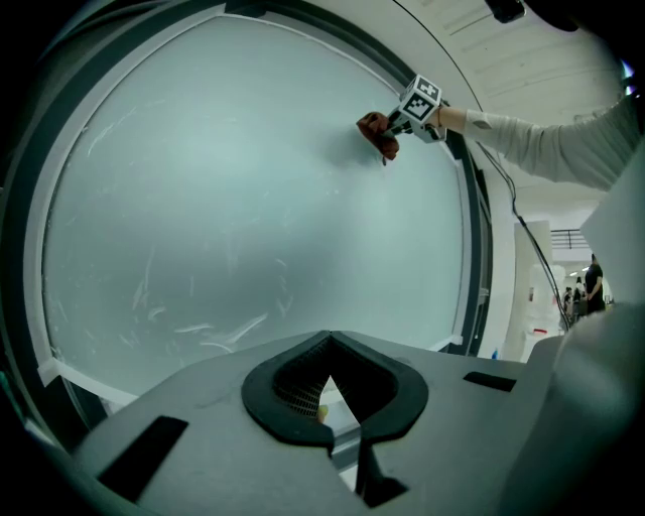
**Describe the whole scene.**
A wide-angle wrist view shows a large pale, translucent panel with a dark frame and white streaks on its surface. At the upper right, an arm in a light sleeve reaches in beside a device with black-and-white square markers, which holds a reddish-brown cloth against the panel. A black gripper sits at the bottom, and people stand in a bright indoor space in the background on the right.

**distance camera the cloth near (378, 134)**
I'd say 33.6 cm.

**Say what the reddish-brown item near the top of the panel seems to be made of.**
It seems to be made of soft fabric.

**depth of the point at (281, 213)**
Somewhere near 26.2 cm.

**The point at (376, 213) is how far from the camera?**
It's about 37.3 cm away.

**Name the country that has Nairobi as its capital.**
Nairobi is the capital of Kenya.

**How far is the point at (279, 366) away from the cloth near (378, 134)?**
Estimated: 50.2 cm.

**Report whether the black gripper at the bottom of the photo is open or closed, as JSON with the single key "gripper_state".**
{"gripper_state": "open"}

